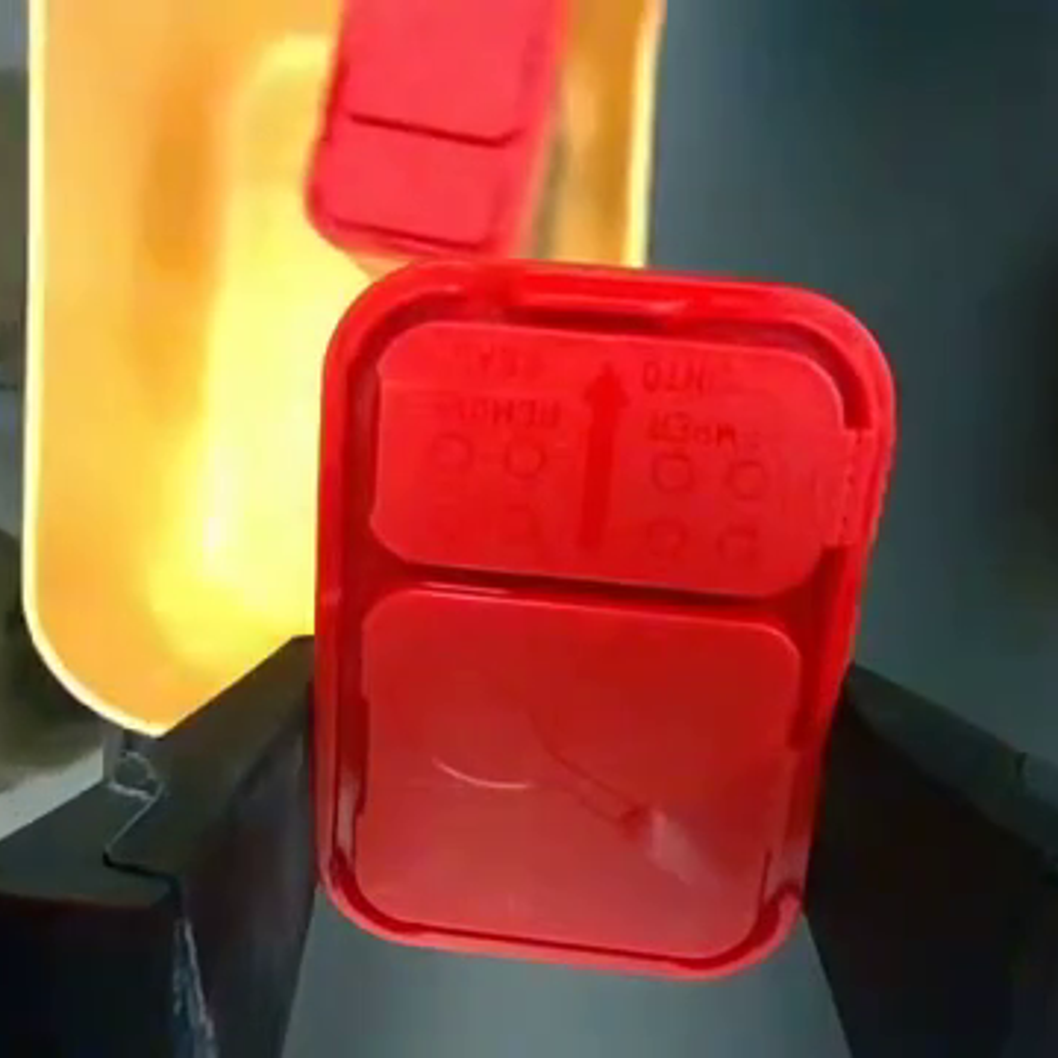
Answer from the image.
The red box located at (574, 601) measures 5 cm across.
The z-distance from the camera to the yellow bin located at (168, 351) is 27 cm.
